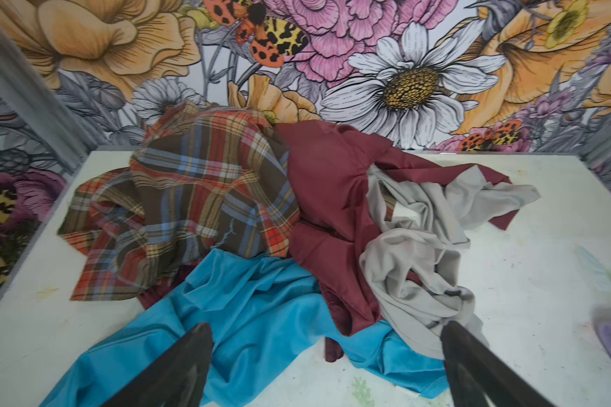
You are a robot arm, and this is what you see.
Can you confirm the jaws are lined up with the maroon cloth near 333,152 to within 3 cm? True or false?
True
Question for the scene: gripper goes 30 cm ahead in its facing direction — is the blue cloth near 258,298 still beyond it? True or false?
False
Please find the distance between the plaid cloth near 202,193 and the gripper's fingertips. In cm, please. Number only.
25.1
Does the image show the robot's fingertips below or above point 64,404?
Above
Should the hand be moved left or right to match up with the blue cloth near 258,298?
left
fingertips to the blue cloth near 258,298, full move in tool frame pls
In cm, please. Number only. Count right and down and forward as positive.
[-8.4, 14.1, 15.0]
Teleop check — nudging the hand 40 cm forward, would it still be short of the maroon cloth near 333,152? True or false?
False
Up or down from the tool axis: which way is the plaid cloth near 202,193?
down
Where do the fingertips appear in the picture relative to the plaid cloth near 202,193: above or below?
Below
